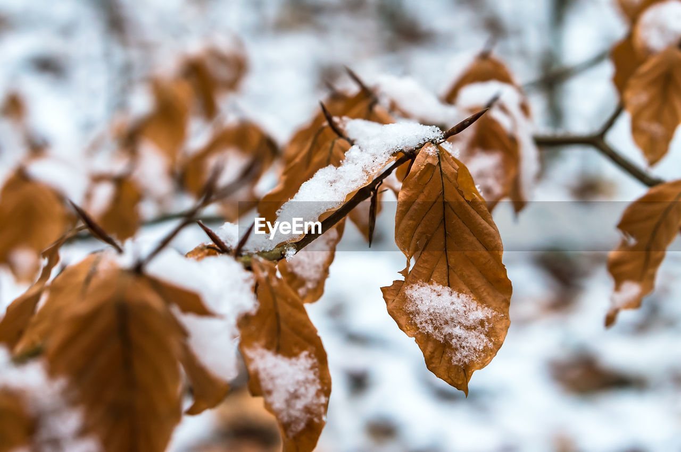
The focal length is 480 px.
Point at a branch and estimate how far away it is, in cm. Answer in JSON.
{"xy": [360, 195], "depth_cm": 13.4}
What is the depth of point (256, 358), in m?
0.126
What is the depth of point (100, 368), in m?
0.097
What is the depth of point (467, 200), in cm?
12.6
